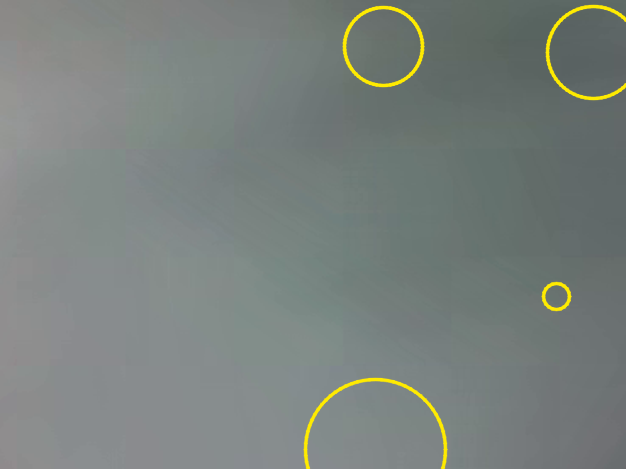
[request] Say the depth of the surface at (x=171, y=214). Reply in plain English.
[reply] About 0.242 meters from the camera.
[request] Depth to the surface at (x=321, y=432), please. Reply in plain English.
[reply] 0.213 meters from the camera.
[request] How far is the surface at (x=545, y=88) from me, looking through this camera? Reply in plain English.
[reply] Looks like 0.241 meters.
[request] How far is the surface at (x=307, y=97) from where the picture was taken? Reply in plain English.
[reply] The depth is 0.251 meters.
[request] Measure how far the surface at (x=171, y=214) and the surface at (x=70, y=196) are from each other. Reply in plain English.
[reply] Close to 0.026 meters.
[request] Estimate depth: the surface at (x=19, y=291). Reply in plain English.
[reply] Roughly 0.239 meters.
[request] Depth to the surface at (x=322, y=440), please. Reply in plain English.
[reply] Estimated at 0.212 meters.
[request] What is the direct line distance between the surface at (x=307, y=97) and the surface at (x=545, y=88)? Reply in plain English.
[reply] Straight line: 0.057 meters.
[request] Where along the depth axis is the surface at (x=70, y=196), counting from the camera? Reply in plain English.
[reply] About 0.249 meters.
